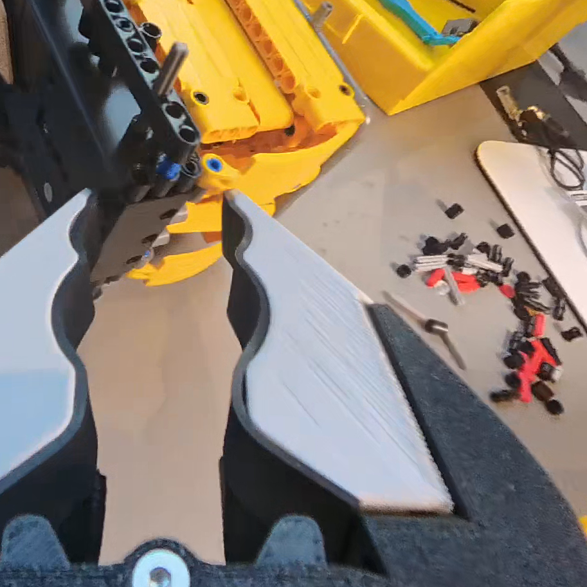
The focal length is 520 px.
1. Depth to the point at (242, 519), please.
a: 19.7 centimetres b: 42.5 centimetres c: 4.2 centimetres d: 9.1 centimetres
a: 19.7 centimetres
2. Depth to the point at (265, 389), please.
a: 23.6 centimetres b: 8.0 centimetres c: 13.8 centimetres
b: 8.0 centimetres
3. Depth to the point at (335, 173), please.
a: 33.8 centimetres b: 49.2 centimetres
a: 33.8 centimetres
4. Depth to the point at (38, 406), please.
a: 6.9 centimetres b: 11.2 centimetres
a: 6.9 centimetres
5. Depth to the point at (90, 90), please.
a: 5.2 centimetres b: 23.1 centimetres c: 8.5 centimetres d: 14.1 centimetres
d: 14.1 centimetres
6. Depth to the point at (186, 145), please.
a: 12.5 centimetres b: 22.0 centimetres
a: 12.5 centimetres
